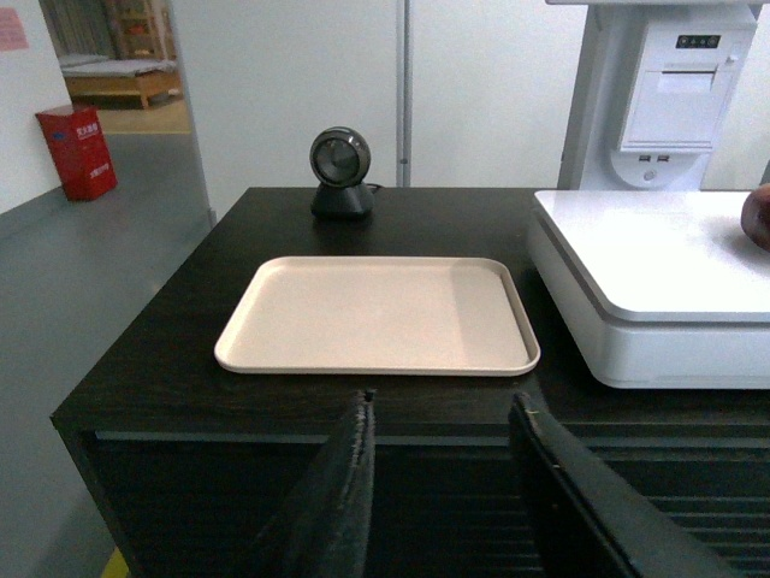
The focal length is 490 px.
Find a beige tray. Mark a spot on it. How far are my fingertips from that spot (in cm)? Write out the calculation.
Where the fingertips would meet: pixel (439, 408), depth ~ 10.0 cm
Beige tray: pixel (415, 316), depth ~ 51.4 cm
Forward = object depth - fingertip depth = 51.4 - 10.0 = 41.4 cm
Right of the fingertips ~ 1.1 cm
Down from the fingertips ~ -0.5 cm
Straight-line distance = sqrt(forward**2 + right**2 + down**2) = sqrt(41.4**2 + 1.1**2 + (-0.5)**2) = 41.4 cm
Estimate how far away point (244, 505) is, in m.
0.429
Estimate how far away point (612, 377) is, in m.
0.385
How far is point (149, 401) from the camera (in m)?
0.406
